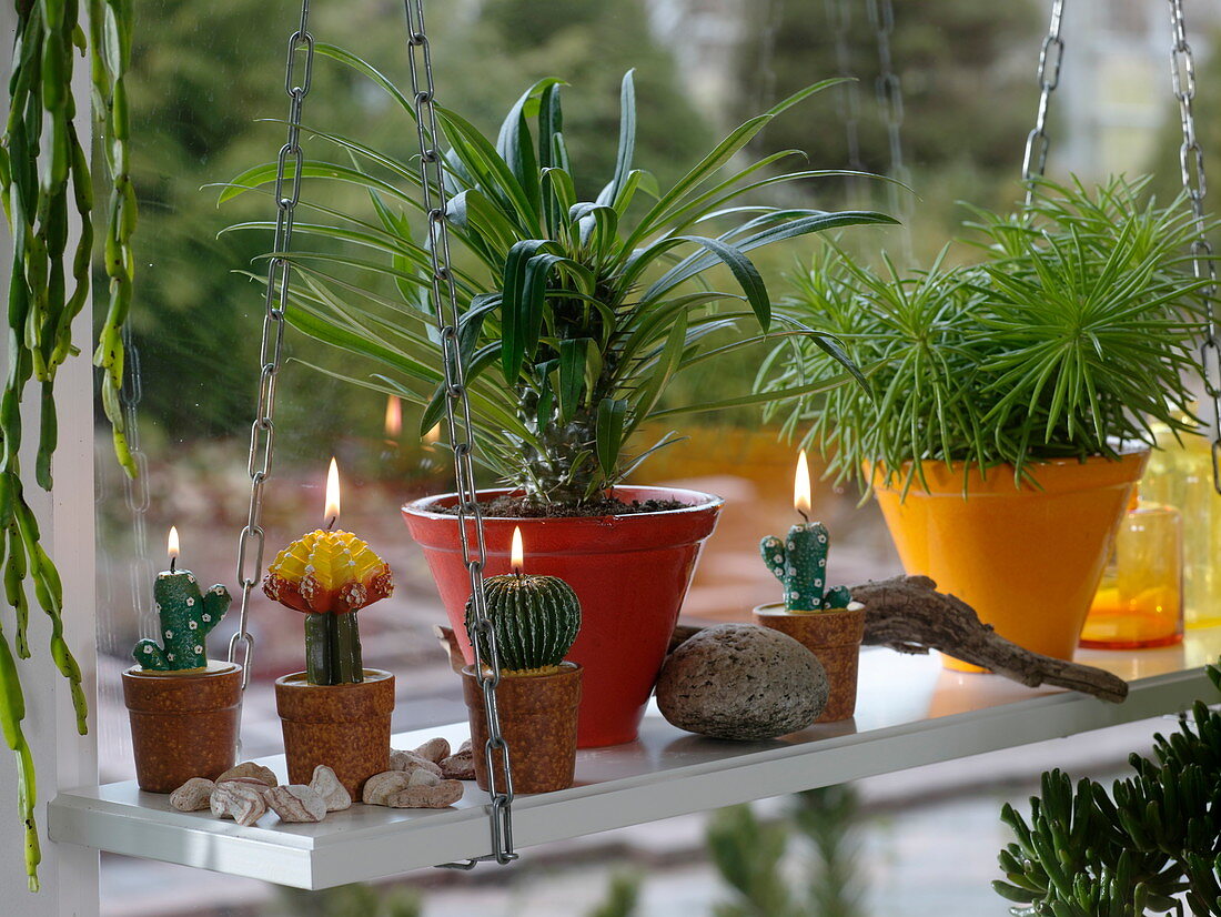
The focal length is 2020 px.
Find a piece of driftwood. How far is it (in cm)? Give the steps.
Position in the image: (937, 631)
Endpoints: (434, 631), (1127, 684)
Size in pixels = √((1127 - 434)² + (684 - 631)²) = 695 px
Physical size ≈ 38.9 cm
Depth = focal length · physical size / size in pixels = 2020 · 38.9 / 695 = 113.1 cm
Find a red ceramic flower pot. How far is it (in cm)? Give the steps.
Position in the image: (603, 583)
Endpoints: (403, 510), (674, 622)
Size in pixels = √((674 - 403)² + (622 - 510)²) = 293 px
Physical size ≈ 14.6 cm
Depth = focal length · physical size / size in pixels = 2020 · 14.6 / 293 = 100.7 cm
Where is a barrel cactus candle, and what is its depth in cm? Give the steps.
Position in the image: (528, 677)
Endpoints: (520, 528), (532, 790)
Size in pixels = √((532 - 520)² + (790 - 528)²) = 262 px
Physical size ≈ 12.0 cm
Depth = focal length · physical size / size in pixels = 2020 · 12.0 / 262 = 92.5 cm
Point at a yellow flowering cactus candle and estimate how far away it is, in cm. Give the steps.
Position in the image: (329, 594)
Endpoints: (331, 460), (333, 684)
Size in pixels = √((333 - 331)² + (684 - 460)²) = 224 px
Physical size ≈ 10.5 cm
Depth = focal length · physical size / size in pixels = 2020 · 10.5 / 224 = 94.7 cm
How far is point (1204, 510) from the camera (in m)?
1.342
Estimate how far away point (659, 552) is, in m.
1.004
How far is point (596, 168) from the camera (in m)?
1.471
